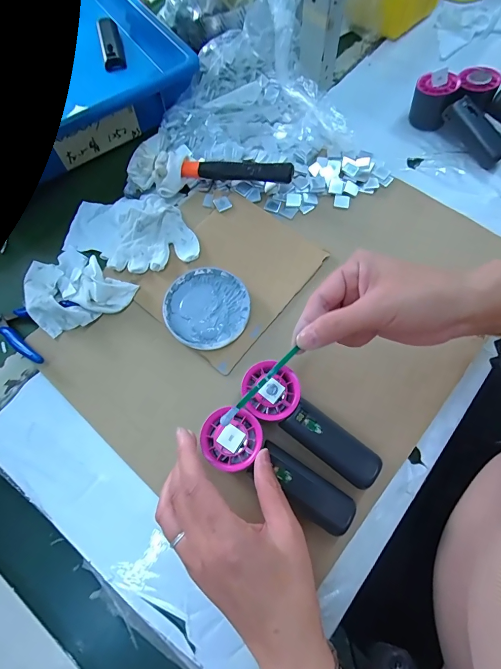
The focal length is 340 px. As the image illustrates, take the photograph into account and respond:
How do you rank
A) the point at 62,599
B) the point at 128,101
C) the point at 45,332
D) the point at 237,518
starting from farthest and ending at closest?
the point at 128,101 → the point at 45,332 → the point at 62,599 → the point at 237,518

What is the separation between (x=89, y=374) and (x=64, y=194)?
34.4cm

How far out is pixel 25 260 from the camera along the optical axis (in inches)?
22.23

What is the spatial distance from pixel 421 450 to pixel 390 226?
0.290 meters

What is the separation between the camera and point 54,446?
14.21 inches

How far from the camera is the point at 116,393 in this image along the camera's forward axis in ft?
1.234

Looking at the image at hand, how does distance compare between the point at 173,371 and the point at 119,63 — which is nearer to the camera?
the point at 173,371

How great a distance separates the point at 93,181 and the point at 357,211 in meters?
0.429

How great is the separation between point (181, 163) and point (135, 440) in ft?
1.216

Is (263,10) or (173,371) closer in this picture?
(173,371)

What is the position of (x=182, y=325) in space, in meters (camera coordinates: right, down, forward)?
(-0.080, -0.011, 0.397)

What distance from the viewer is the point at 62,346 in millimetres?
400

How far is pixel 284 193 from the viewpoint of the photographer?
1.543 feet

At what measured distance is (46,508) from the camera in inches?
13.54

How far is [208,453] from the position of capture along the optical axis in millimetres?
310

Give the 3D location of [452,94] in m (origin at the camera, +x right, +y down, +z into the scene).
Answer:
(0.277, -0.329, 0.463)

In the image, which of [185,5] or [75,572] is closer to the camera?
[75,572]

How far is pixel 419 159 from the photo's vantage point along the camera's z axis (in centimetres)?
49.6

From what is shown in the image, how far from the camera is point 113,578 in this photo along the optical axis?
1.049ft

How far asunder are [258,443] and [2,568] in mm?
278

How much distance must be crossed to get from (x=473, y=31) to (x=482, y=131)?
282 millimetres

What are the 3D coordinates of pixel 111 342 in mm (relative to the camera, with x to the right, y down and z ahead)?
(-163, 10, 398)

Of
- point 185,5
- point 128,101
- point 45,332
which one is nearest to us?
point 45,332
